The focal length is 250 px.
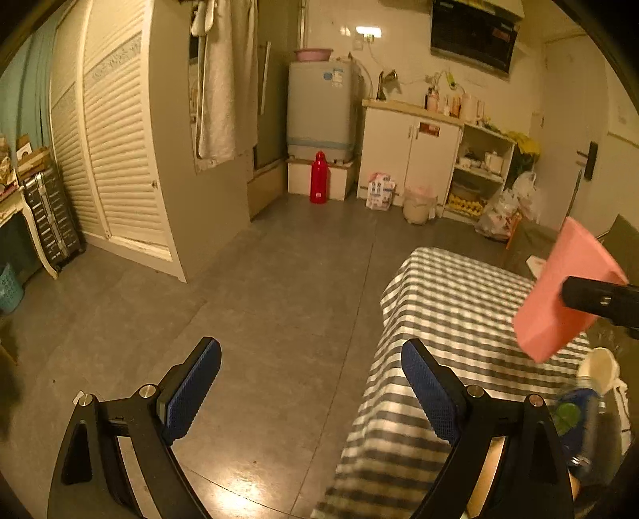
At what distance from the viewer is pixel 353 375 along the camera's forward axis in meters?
0.74

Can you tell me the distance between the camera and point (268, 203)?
1.70 metres

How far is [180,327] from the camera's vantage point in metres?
0.84

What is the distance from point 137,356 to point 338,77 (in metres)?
1.90

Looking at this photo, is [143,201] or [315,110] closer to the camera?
[143,201]

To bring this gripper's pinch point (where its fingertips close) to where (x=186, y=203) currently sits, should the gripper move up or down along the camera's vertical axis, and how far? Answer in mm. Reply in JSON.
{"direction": "up", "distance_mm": 327}

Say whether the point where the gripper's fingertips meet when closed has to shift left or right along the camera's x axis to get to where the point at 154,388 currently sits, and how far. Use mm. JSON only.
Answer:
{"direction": "left", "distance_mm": 56}

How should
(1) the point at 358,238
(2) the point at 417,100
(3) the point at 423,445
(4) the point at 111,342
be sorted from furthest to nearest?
(2) the point at 417,100 > (1) the point at 358,238 > (4) the point at 111,342 > (3) the point at 423,445

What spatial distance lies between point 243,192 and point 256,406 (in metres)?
1.11

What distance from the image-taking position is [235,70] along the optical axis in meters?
0.79

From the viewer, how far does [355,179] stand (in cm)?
189.0

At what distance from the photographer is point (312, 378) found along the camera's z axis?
729 millimetres

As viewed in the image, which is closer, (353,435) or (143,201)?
(353,435)

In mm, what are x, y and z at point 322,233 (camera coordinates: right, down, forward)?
(75, -233, 1423)

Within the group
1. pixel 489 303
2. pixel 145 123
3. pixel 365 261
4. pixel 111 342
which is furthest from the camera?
pixel 365 261

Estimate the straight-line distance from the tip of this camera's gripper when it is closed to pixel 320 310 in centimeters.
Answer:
83.8

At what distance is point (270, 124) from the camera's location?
1.44 meters

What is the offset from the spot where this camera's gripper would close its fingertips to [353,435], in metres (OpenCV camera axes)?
(0.044, 0.128, 0.074)

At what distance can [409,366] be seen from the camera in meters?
0.10

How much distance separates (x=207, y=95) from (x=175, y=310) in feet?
3.02

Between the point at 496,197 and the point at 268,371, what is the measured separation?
205.8cm

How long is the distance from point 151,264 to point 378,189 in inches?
60.71

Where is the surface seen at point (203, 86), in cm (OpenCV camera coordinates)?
(-43.6, -76.8, 72.2)

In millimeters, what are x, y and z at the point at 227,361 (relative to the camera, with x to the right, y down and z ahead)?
(-276, 294, 755)

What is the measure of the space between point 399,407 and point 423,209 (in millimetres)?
1568

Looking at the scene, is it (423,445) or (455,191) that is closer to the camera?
(423,445)

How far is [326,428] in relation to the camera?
59.9 cm
